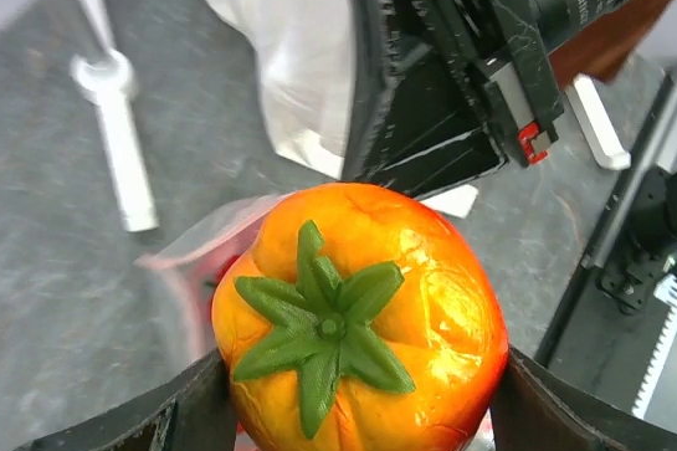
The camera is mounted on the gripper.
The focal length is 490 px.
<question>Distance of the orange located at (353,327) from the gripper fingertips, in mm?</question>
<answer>43</answer>
